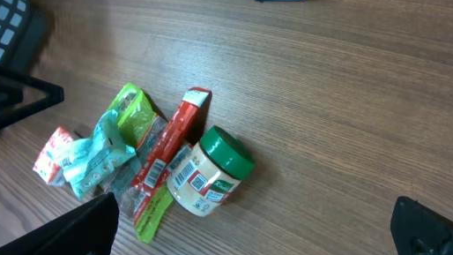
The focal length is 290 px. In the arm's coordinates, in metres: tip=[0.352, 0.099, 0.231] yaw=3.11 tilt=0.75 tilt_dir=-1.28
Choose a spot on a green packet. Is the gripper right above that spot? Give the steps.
Green packet: pixel (130, 104)
Spot straight below the gripper: (316, 194)
Error right in the image ≈ -0.261 m
Error up in the image ≈ 0.122 m
Image right, in the arm's axes = (cos(yaw), sin(yaw)) = (cos(3.11), sin(3.11)) = (-1.000, 0.032)
Image up, in the arm's axes = (-sin(yaw), cos(yaw)) = (-0.032, -1.000)
Move = error right · image right + error up · image up = -0.261 · (-1.000, 0.032) + 0.122 · (-0.032, -1.000) = (0.257, -0.130) m
Goal = tip + move = (0.352, 0.099) + (0.257, -0.130) = (0.609, -0.031) m
Distance to move = √(0.257² + (-0.130)²) = 0.288 m
Lined up (within 0.02 m)? 0.288 ≥ 0.02, so no
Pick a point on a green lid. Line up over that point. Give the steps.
Green lid: pixel (228, 153)
Spot straight below the gripper: (316, 194)
Error right in the image ≈ -0.083 m
Error up in the image ≈ 0.040 m
Image right, in the arm's axes = (cos(yaw), sin(yaw)) = (cos(3.11), sin(3.11)) = (-1.000, 0.032)
Image up, in the arm's axes = (-sin(yaw), cos(yaw)) = (-0.032, -1.000)
Move = error right · image right + error up · image up = -0.083 · (-1.000, 0.032) + 0.040 · (-0.032, -1.000) = (0.082, -0.043) m
Goal = tip + move = (0.352, 0.099) + (0.082, -0.043) = (0.434, 0.056) m
Distance to move = √(0.082² + (-0.043)²) = 0.093 m
Already lined up (within 0.02 m)? 0.093 ≥ 0.02, so no
